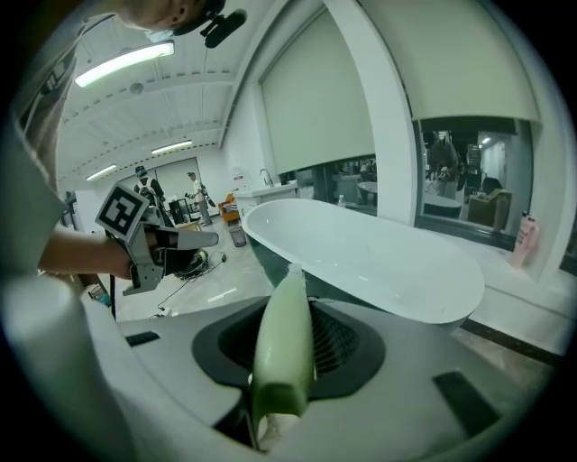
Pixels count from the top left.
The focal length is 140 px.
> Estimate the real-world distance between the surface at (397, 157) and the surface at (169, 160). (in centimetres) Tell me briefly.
~661.8 centimetres
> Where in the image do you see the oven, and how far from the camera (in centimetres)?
There isn't an oven in this view.
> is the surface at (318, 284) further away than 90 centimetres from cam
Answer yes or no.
no
